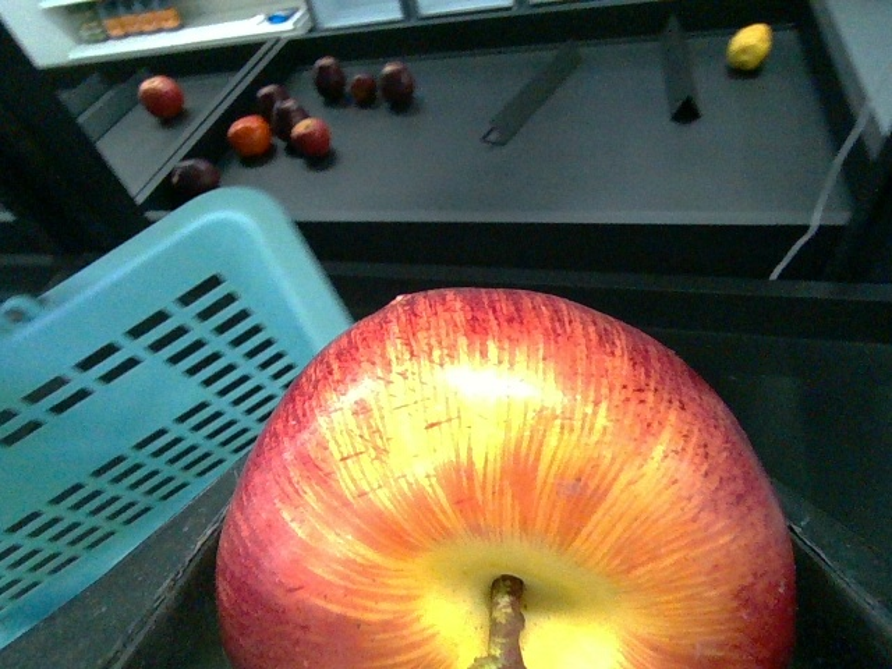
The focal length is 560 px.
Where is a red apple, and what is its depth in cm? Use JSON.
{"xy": [508, 489], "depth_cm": 5.8}
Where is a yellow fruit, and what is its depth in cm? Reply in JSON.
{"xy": [750, 45], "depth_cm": 97.7}
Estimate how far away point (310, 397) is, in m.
0.065
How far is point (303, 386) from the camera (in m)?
0.068
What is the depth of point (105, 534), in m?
0.377
